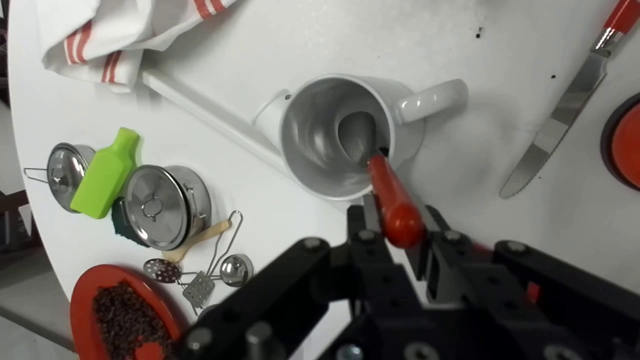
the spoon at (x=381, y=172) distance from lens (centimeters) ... 19.4
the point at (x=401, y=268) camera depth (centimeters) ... 10.3
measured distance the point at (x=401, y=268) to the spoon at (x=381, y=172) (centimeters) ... 9.6
